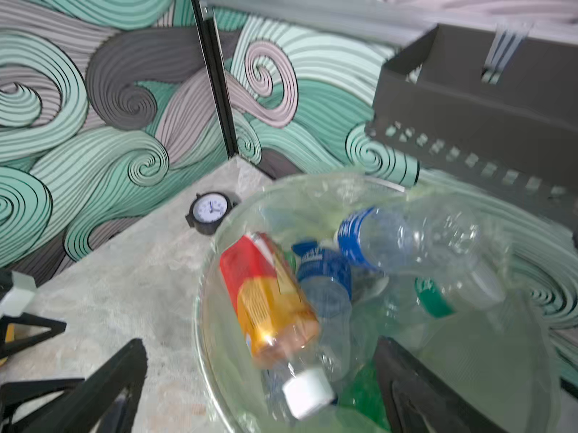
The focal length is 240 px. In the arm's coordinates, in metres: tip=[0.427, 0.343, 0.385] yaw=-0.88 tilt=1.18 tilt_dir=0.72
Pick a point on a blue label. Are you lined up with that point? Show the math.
Blue label: pixel (351, 237)
Going straight down, the gripper lands at: (274, 417)
Offset right in the image ≈ 0.077 m
Offset up in the image ≈ 0.099 m
Image right, in the arm's axes = (cos(yaw), sin(yaw)) = (cos(-0.88), sin(-0.88)) = (0.637, -0.771)
Image up, in the arm's axes = (-sin(yaw), cos(yaw)) = (0.771, 0.637)
Move = offset right * image right + offset up * image up = 0.077 * (0.637, -0.771) + 0.099 * (0.771, 0.637) = (0.125, 0.004) m
New position = tip + move = (0.427, 0.343) + (0.125, 0.004) = (0.552, 0.347) m
Distance to move = sqrt(0.125^2 + 0.004^2) = 0.125 m
Lined up (within 0.02 m)? 0.125 >= 0.02, so no
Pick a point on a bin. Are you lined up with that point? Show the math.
Bin: pixel (202, 318)
Going straight down, the gripper lands at: (274, 417)
Offset right in the image ≈ -0.055 m
Offset up in the image ≈ 0.052 m
Image right, in the arm's axes = (cos(yaw), sin(yaw)) = (cos(-0.88), sin(-0.88)) = (0.637, -0.771)
Image up, in the arm's axes = (-sin(yaw), cos(yaw)) = (0.771, 0.637)
Move = offset right * image right + offset up * image up = -0.055 * (0.637, -0.771) + 0.052 * (0.771, 0.637) = (0.005, 0.076) m
New position = tip + move = (0.427, 0.343) + (0.005, 0.076) = (0.432, 0.419) m
Distance to move = sqrt(0.005^2 + 0.076^2) = 0.076 m
Lined up (within 0.02 m)? 0.076 >= 0.02, so no
